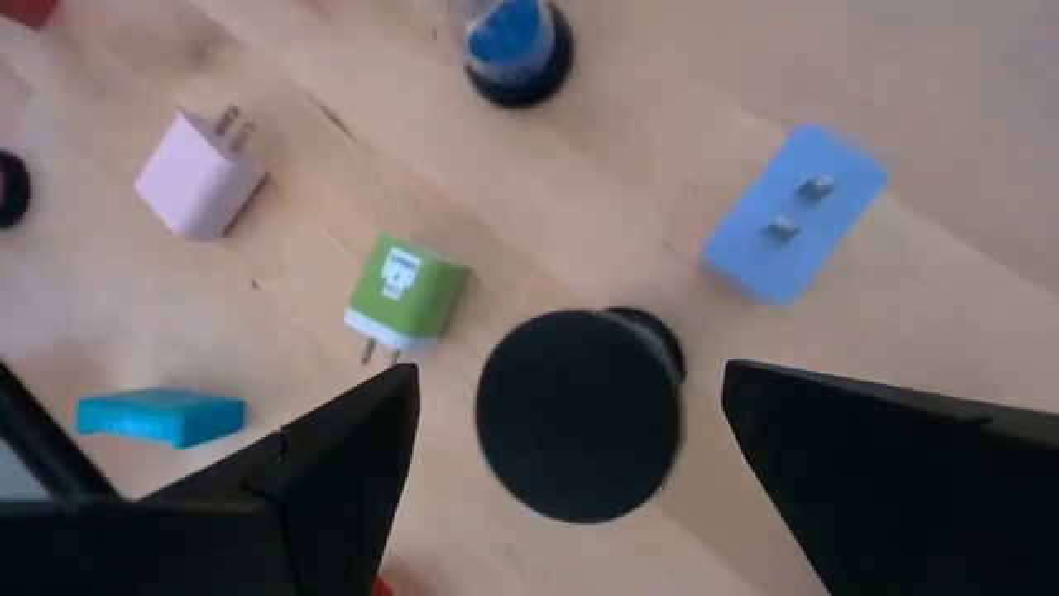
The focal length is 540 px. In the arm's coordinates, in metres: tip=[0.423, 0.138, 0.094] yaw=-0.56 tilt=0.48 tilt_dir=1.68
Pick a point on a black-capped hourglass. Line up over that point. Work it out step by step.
Black-capped hourglass: pixel (578, 413)
Where the gripper would land: (582, 384)
Gap right in the picture ≈ -0.001 m
Gap up in the picture ≈ -0.006 m
Picture right, in the arm's axes = (cos(yaw), sin(yaw)) = (cos(-0.56), sin(-0.56)) = (0.847, -0.531)
Picture up, in the arm's axes = (-sin(yaw), cos(yaw)) = (0.531, 0.847)
Move = gap right · picture right + gap up · picture up = -0.001 · (0.847, -0.531) + (-0.006) · (0.531, 0.847) = (-0.004, -0.005) m
Target = tip + move = (0.423, 0.138) + (-0.004, -0.005) = (0.419, 0.133) m
Length of the move = √((-0.004)² + (-0.005)²) = 0.006 m
Lined up already (within 0.02 m)? 0.006 < 0.02, so yes
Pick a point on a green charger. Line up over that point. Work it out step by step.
Green charger: pixel (406, 297)
Where the gripper would land: (582, 384)
Gap right in the picture ≈ -0.082 m
Gap up in the picture ≈ 0.018 m
Picture right, in the arm's axes = (cos(yaw), sin(yaw)) = (cos(-0.56), sin(-0.56)) = (0.847, -0.531)
Picture up, in the arm's axes = (-sin(yaw), cos(yaw)) = (0.531, 0.847)
Move = gap right · picture right + gap up · picture up = -0.082 · (0.847, -0.531) + 0.018 · (0.531, 0.847) = (-0.060, 0.059) m
Target = tip + move = (0.423, 0.138) + (-0.060, 0.059) = (0.363, 0.197) m
Length of the move = √((-0.060)² + 0.059²) = 0.084 m
Lined up already (within 0.02 m)? 0.084 ≥ 0.02, so no
